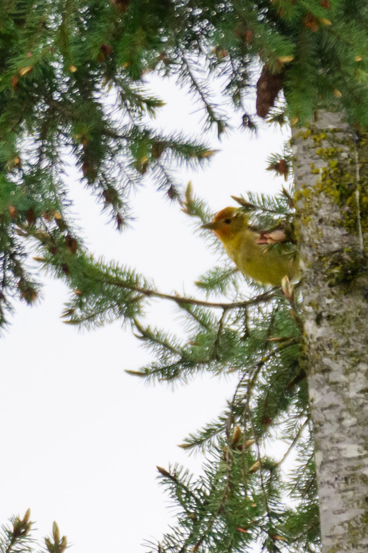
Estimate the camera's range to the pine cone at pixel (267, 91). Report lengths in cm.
85.4

